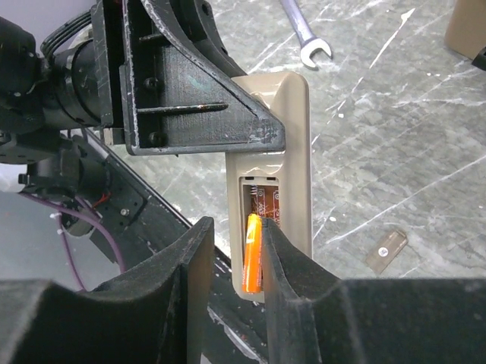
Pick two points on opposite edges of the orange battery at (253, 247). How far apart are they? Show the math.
Physical span ≈ 4.3 cm
Edges: (251, 293), (256, 214)
Span in the image = sqrt((256 - 251)^2 + (293 - 214)^2) = 79 px
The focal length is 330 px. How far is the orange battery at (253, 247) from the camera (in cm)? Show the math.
Depth = focal length * physical span / span in the image = 330 * 4.3 / 79 = 18.0 cm
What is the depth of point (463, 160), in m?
0.40
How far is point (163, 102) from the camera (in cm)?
18.5
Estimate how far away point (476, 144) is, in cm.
39.8
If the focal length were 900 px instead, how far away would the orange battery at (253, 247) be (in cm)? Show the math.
Depth = focal length * physical span / span in the image = 900 * 4.3 / 79 = 49.0 cm
